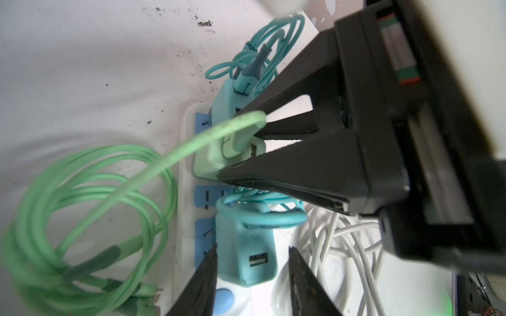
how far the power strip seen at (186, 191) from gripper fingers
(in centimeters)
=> Approx. 7.7 centimetres
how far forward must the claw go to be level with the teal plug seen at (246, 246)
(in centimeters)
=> Approx. 0.9 centimetres
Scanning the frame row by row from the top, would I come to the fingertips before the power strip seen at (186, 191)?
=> No
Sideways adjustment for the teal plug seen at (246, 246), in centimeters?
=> 0.3 centimetres to the left
